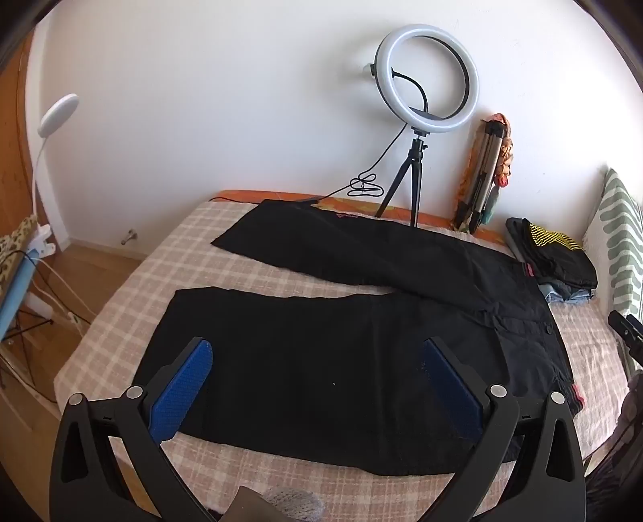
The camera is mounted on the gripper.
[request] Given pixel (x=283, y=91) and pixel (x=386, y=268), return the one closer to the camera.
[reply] pixel (x=386, y=268)
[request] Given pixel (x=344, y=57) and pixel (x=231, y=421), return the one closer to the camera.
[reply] pixel (x=231, y=421)
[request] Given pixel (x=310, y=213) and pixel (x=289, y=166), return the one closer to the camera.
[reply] pixel (x=310, y=213)
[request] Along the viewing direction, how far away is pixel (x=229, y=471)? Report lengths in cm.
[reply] 15.9
